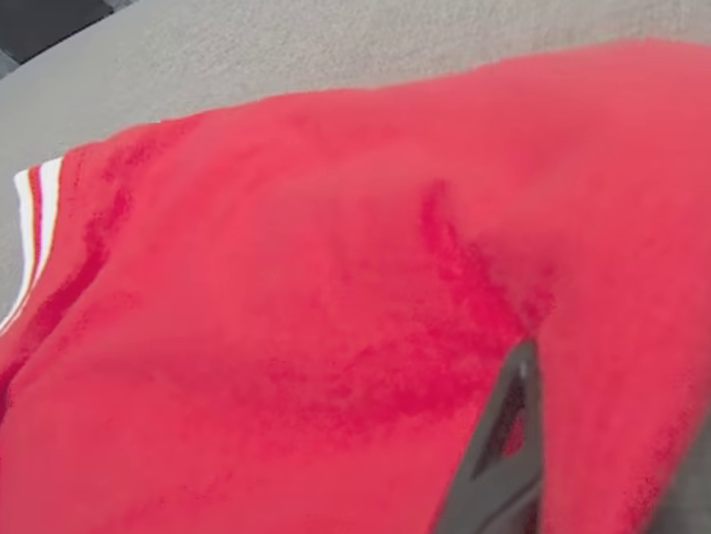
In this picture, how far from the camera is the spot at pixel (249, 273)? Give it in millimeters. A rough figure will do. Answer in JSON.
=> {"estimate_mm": 149}
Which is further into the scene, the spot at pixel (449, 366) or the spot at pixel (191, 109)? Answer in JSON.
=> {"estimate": "spot at pixel (191, 109)"}
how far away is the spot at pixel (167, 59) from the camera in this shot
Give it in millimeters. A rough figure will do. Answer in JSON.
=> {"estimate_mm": 356}
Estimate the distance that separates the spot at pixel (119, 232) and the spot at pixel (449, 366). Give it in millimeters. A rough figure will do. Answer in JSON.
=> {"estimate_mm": 108}
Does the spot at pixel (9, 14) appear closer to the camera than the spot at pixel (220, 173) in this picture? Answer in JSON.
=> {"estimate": false}
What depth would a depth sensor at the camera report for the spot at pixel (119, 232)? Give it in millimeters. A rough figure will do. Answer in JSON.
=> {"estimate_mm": 199}
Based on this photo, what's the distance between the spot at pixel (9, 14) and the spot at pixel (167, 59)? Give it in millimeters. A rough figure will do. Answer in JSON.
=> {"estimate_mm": 1122}
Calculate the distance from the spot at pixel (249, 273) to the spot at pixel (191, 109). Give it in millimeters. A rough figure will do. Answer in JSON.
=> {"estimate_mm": 169}
